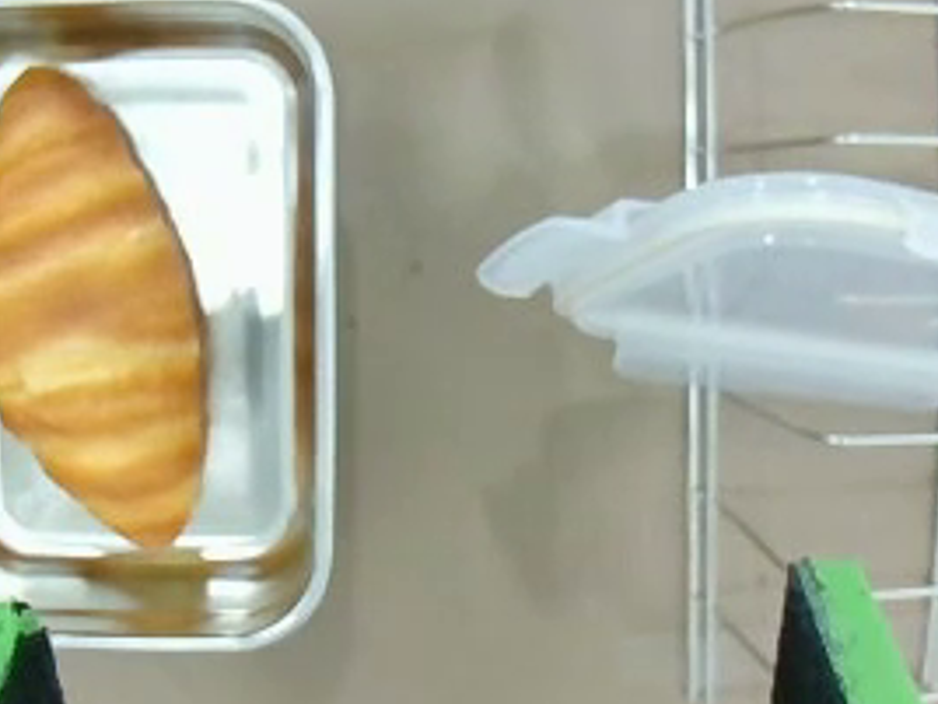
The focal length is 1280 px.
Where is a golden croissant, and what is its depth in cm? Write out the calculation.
Position in the image: (82, 302)
Endpoints: (72, 77), (90, 511)
Apparent size = sqrt((90 - 72)^2 + (511 - 77)^2) = 434 px
Real size ≈ 12.9 cm
Distance from the camera = focal length * real size / apparent size = 1280 * 12.9 / 434 = 38.0 cm
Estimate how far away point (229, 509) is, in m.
0.41
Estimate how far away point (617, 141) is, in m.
0.40
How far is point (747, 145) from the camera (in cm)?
39.6
